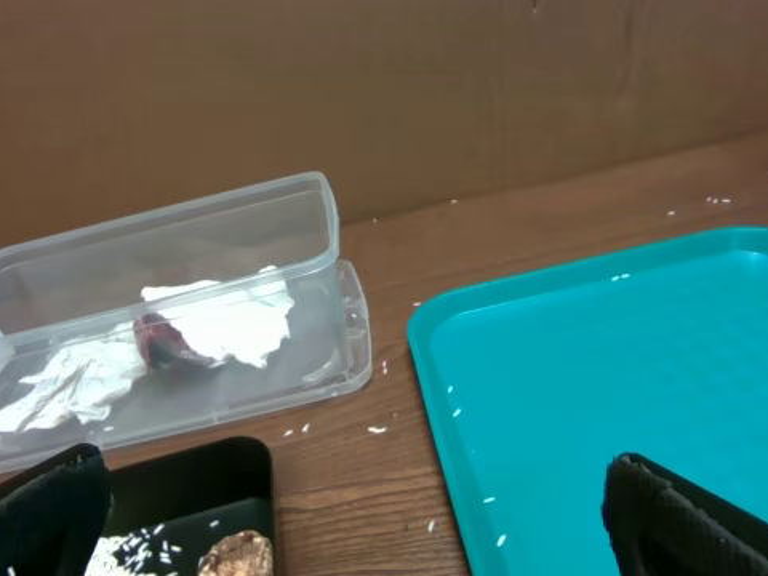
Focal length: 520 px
Is 0.2 m more than the distance from the fingertips to the teal tray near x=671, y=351?
Answer: no
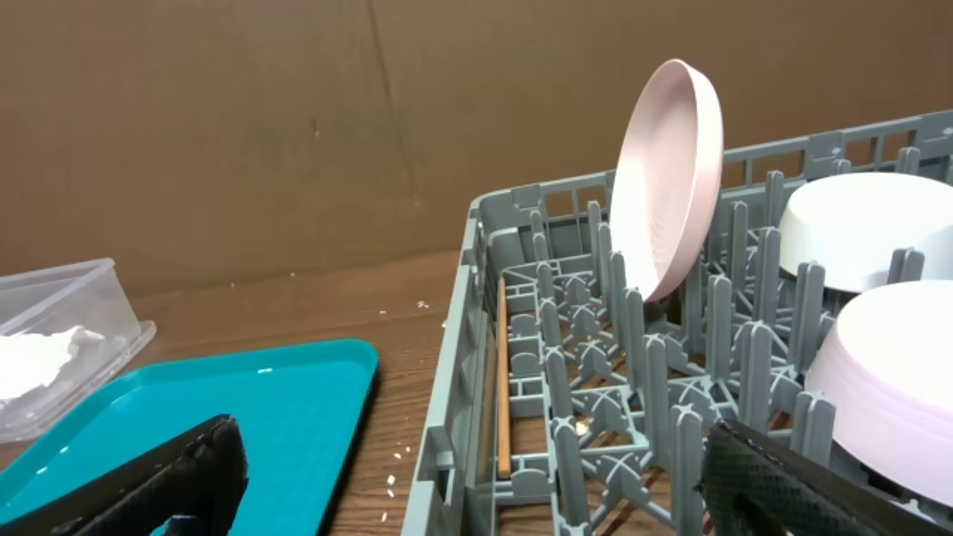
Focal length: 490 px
Is 0.3 m more than the distance from the fingertips to the thin wooden stick?
Answer: yes
